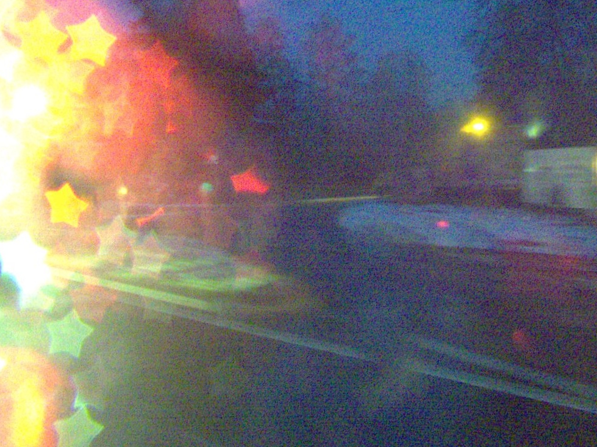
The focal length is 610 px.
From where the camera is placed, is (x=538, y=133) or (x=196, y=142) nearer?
(x=538, y=133)

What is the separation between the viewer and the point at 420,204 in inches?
1062

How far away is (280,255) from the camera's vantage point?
12283 millimetres

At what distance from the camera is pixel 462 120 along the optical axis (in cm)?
5647

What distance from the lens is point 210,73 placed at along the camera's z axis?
37608 millimetres

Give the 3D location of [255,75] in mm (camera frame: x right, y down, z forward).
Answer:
(-2859, -9440, 39306)

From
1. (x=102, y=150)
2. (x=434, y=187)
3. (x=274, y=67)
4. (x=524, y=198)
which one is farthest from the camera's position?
(x=274, y=67)

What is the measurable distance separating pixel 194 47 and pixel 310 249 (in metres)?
27.5

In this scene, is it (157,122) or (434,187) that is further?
(157,122)

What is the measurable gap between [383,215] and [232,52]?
21.0 meters

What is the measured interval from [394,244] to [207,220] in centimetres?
1026

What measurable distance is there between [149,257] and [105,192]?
29817mm

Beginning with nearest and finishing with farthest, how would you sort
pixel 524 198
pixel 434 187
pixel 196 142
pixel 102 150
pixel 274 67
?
pixel 524 198 < pixel 434 187 < pixel 196 142 < pixel 102 150 < pixel 274 67

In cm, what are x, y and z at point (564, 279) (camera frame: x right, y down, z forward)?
(397, 79, 932)

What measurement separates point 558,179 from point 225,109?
2501 cm

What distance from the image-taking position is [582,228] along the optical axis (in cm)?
1448

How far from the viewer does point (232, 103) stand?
38985mm

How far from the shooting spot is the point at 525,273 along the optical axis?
966 centimetres

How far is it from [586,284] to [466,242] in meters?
4.59

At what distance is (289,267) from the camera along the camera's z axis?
430 inches

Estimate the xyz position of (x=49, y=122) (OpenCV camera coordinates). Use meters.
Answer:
(-15.89, -6.25, 37.85)

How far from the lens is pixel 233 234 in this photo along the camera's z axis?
16.5m
